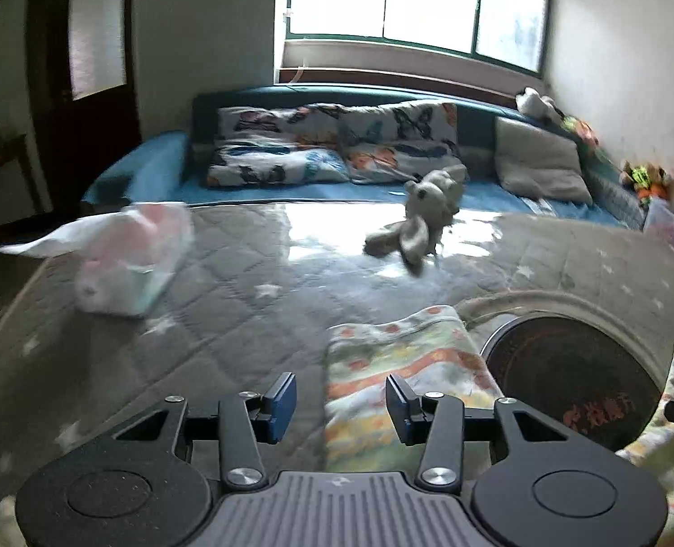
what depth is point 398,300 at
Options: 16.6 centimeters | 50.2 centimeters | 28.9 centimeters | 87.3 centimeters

28.9 centimeters

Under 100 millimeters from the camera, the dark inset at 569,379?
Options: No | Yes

No

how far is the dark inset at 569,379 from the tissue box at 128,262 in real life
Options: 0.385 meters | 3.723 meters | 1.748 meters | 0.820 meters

0.385 meters

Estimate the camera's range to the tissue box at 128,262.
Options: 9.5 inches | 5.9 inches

9.5 inches

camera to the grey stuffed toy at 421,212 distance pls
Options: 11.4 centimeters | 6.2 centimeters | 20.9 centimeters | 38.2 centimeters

38.2 centimeters

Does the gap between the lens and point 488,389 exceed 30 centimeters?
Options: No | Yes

No

